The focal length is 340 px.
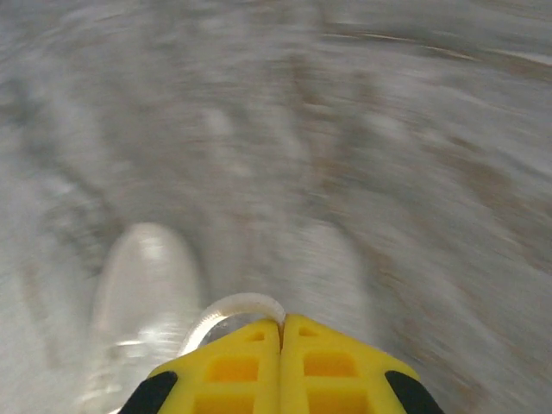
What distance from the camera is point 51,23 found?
428mm

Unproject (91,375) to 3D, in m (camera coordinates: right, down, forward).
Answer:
(-0.136, 0.123, 0.244)

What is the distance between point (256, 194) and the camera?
0.292 m

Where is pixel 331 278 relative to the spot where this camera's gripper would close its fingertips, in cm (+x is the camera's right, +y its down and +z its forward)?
(4.1, 1.9, 16.5)

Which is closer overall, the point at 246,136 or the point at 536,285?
the point at 536,285

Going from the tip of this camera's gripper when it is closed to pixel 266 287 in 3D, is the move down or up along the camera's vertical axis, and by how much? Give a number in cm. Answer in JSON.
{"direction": "down", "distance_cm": 2.9}

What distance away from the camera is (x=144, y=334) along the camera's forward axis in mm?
258

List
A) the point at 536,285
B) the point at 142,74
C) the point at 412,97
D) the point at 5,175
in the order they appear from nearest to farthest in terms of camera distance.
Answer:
1. the point at 536,285
2. the point at 412,97
3. the point at 142,74
4. the point at 5,175

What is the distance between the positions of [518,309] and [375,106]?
177 millimetres

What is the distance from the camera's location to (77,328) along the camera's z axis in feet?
1.057

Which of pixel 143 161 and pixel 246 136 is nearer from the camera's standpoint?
pixel 246 136

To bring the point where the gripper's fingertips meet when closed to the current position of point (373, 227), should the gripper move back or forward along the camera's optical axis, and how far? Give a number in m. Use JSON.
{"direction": "forward", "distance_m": 0.163}

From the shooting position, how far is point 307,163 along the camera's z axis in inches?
11.13

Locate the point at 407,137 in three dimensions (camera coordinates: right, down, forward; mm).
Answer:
(102, -54, 262)

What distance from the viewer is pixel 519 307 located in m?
0.217

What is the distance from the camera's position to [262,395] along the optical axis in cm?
5.7

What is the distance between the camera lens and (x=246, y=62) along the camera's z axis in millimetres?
323

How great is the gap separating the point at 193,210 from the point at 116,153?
117 millimetres

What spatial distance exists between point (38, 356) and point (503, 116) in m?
0.463

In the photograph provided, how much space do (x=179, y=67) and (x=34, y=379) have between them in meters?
0.341

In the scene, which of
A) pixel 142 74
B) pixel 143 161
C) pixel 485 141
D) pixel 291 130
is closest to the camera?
pixel 485 141

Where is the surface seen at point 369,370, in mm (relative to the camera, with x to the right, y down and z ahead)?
(17, 31, 63)

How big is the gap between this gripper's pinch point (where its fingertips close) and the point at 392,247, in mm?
177

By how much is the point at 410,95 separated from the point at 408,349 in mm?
192

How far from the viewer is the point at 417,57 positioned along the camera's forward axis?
0.272 metres

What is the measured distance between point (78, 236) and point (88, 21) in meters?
0.266

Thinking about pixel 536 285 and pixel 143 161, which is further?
pixel 143 161
